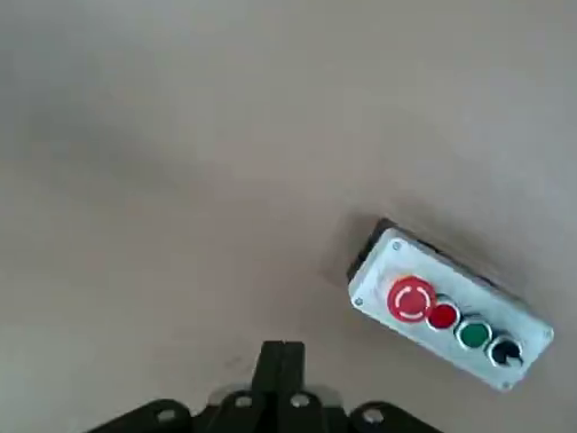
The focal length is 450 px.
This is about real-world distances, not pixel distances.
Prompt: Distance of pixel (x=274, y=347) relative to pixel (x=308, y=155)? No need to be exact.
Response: 28 centimeters

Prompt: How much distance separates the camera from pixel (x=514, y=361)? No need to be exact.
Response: 36 centimeters

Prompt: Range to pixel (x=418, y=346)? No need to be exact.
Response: 45 centimeters

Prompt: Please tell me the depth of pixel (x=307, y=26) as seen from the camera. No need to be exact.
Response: 38 centimeters

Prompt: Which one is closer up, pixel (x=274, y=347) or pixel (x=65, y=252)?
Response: Pixel (x=274, y=347)

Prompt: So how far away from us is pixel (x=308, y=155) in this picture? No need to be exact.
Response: 41 centimeters

